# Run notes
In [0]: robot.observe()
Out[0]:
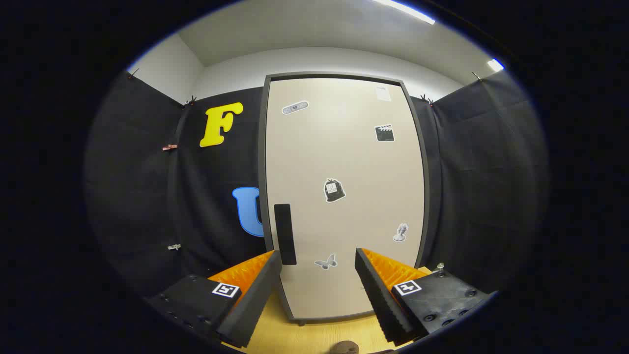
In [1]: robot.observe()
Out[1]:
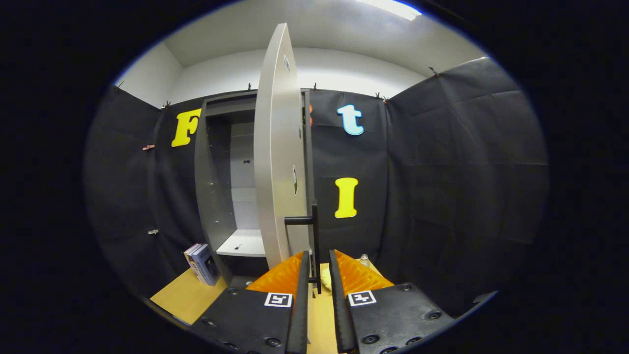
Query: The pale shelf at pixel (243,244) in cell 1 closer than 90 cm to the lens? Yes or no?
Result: Yes.
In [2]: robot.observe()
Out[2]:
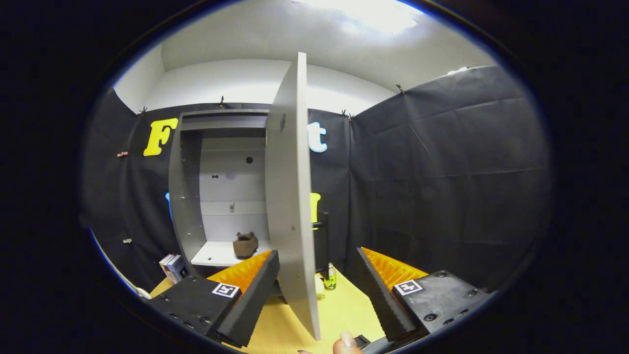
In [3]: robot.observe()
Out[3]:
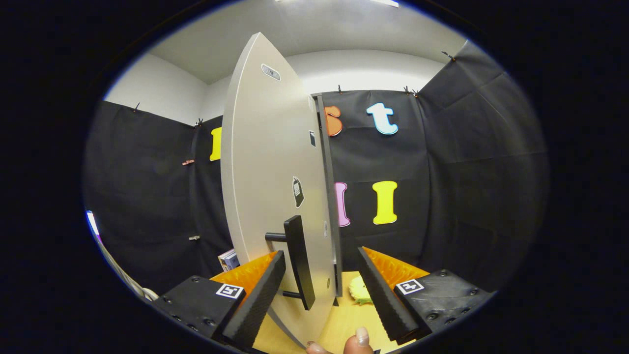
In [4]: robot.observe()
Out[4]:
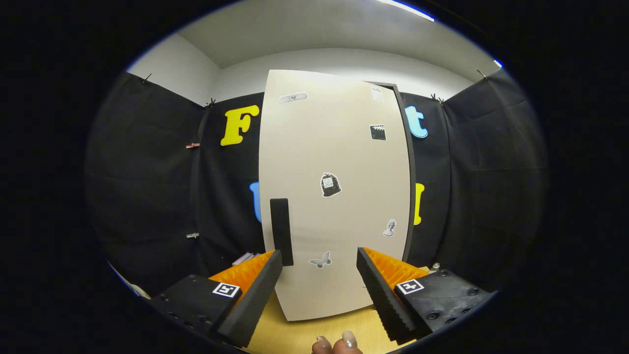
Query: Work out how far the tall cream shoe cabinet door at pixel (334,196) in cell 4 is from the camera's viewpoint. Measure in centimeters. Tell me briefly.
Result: I'd say 30.7 cm.
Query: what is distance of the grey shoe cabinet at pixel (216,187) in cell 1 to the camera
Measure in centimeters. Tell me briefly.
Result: Approximately 52.9 cm.
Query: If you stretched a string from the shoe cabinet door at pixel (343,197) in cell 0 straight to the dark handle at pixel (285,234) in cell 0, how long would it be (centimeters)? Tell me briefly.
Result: 14.2 cm
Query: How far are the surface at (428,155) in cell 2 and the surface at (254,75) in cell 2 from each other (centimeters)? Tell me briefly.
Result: Roughly 142.2 cm in a straight line.
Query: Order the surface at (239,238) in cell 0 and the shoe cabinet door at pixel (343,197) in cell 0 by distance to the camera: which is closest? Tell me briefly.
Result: That's the shoe cabinet door at pixel (343,197) in cell 0.
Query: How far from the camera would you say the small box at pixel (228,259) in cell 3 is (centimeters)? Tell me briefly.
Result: About 60.5 cm.
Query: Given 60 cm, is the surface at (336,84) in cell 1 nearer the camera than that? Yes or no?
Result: No.
